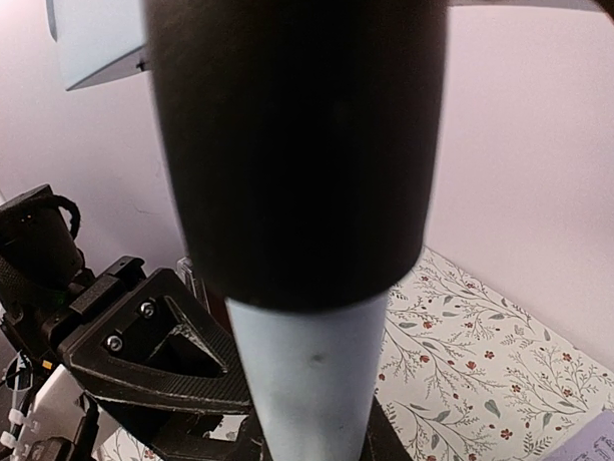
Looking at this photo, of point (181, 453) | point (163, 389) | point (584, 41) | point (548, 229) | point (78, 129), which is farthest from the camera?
point (78, 129)

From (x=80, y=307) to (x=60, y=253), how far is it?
0.223 feet

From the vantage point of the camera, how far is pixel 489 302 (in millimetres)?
560

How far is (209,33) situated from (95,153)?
68.4 centimetres

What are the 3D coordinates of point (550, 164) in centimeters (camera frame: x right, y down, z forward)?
(37.9, -10.1, 43.2)

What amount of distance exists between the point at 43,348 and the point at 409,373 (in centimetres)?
44.8

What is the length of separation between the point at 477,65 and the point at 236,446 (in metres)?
0.620

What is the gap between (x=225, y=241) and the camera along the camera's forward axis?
40 millimetres

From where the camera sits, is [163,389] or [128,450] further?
[128,450]

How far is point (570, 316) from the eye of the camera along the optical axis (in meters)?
0.452

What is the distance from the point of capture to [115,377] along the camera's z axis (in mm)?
101

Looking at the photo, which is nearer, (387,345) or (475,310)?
(387,345)

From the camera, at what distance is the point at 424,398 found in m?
0.411

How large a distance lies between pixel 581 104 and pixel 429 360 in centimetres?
44.3

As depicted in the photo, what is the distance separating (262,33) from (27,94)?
27.90 inches

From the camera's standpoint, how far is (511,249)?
1.774 ft

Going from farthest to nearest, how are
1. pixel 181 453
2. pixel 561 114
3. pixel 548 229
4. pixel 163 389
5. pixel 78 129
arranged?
pixel 78 129
pixel 548 229
pixel 561 114
pixel 181 453
pixel 163 389

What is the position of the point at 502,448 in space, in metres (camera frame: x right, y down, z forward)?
(0.245, 0.277, 0.321)

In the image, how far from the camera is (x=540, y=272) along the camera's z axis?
494 millimetres

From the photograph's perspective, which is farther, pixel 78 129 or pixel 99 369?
pixel 78 129

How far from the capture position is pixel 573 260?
432 mm

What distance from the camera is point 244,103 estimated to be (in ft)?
0.108

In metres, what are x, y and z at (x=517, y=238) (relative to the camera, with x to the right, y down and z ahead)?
(0.370, 0.015, 0.523)
